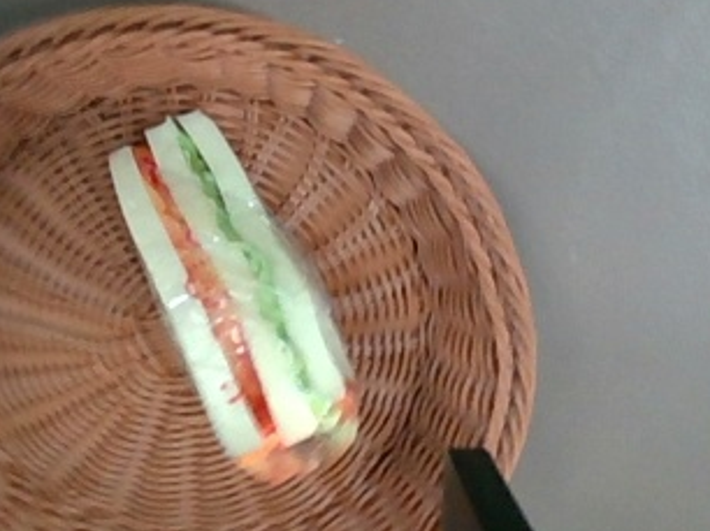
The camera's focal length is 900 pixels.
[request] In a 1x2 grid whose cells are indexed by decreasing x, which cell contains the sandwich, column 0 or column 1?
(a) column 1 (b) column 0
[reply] a
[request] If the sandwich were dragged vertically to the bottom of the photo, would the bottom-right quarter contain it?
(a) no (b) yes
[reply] a
